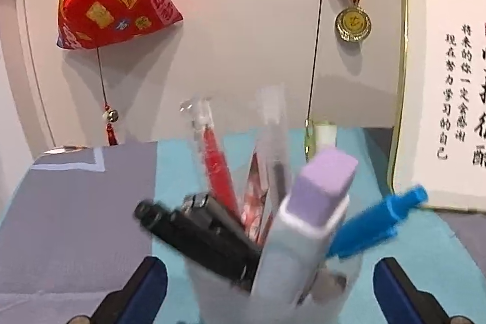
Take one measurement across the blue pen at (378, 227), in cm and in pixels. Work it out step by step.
Actual size ≈ 1.2 cm
Edges: (366, 208), (386, 240)
Size in the image = √((386 - 366)² + (240 - 208)²) = 38 px
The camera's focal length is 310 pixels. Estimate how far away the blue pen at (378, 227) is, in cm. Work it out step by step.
Distance = focal length · actual size / size in the image = 310 · 1.2 / 38 = 9.8 cm
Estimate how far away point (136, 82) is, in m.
0.482
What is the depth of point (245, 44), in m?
0.482
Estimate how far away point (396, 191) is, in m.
0.266
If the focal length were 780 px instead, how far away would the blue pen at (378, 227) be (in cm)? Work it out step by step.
Distance = focal length · actual size / size in the image = 780 · 1.2 / 38 = 24.6 cm
